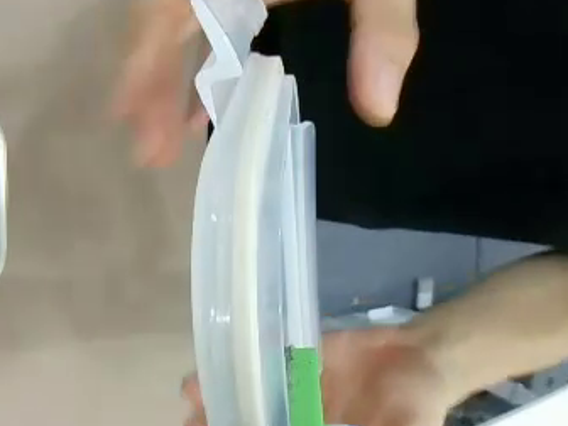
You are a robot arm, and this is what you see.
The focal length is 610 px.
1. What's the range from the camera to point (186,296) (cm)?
50.1 cm
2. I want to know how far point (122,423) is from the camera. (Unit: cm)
48.4 cm
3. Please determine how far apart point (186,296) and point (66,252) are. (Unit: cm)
10.9 cm
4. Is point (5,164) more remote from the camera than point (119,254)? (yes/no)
no
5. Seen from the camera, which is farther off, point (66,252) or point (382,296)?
point (382,296)
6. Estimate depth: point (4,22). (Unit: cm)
39.7 cm
